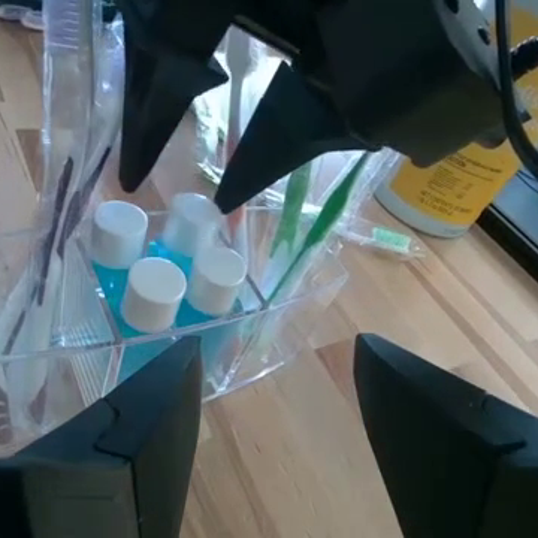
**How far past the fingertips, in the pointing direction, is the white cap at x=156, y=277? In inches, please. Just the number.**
3.0

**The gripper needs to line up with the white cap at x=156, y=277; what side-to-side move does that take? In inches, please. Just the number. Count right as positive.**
-1.7

